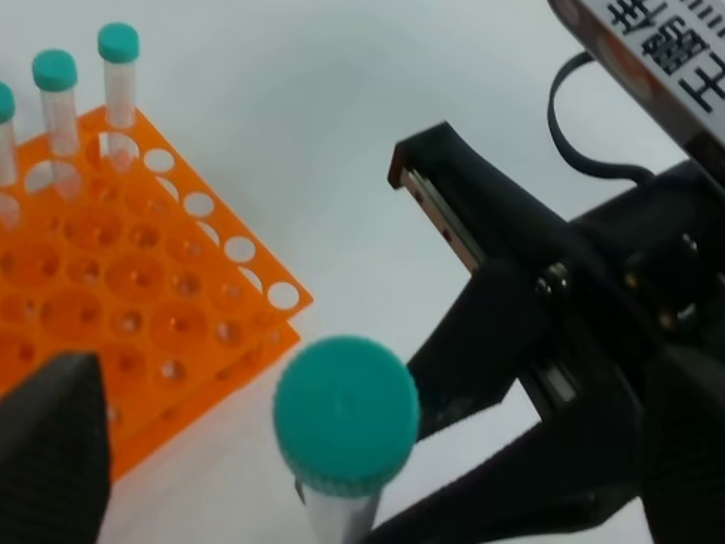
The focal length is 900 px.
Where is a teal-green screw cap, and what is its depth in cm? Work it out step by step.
Position in the image: (346, 410)
Edge pixels: (346, 336), (346, 495)
Size in pixels = 495 - 336 = 159 px
Physical size ≈ 2.1 cm
Distance from the camera = focal length * physical size / size in pixels = 900 * 2.1 / 159 = 11.9 cm
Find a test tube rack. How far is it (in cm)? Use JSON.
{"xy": [138, 269], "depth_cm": 48.9}
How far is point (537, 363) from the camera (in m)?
0.229
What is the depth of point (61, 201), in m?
0.507
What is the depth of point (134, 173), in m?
0.529
